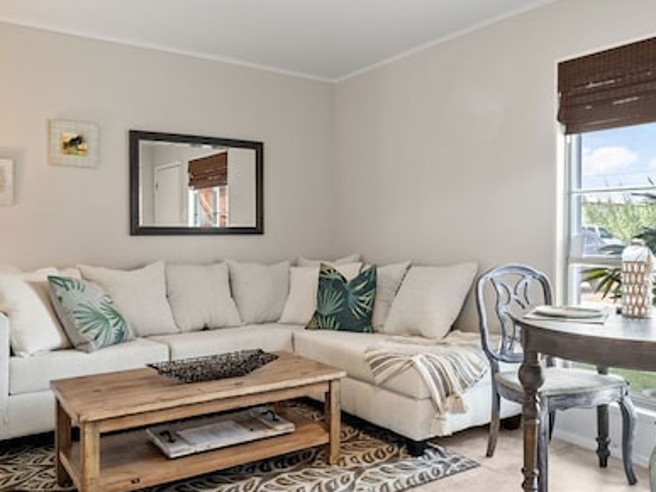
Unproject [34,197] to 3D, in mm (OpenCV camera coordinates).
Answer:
(-1886, -312, 3833)

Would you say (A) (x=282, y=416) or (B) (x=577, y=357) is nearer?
(B) (x=577, y=357)

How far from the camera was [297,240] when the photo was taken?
4940 mm

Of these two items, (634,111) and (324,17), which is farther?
(324,17)

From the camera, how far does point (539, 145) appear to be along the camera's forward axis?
3.38 m

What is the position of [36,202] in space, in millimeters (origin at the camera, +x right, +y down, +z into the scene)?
(-1877, -280, 3838)

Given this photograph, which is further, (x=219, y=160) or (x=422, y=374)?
(x=219, y=160)

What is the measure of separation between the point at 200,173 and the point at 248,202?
1.45 feet

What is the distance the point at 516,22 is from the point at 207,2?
5.99 ft

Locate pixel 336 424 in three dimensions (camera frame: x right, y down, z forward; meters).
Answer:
(0.04, 0.85, 2.83)

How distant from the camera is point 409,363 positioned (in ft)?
9.73

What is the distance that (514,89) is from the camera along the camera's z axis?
352 centimetres

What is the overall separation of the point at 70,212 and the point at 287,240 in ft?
5.49

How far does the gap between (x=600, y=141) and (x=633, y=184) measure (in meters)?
0.31

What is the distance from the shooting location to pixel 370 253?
4705 millimetres

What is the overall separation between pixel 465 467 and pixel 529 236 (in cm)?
136

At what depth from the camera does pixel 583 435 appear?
317 centimetres

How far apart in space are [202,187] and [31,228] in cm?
121

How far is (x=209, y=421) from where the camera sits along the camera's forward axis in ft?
9.44

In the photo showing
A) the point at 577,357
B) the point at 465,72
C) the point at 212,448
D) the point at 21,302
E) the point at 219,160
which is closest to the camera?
the point at 577,357

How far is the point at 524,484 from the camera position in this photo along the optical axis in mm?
2473

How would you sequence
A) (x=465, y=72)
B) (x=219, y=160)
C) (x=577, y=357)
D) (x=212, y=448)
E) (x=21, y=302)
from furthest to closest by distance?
(x=219, y=160), (x=465, y=72), (x=21, y=302), (x=212, y=448), (x=577, y=357)

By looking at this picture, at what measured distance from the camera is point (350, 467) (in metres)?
2.81
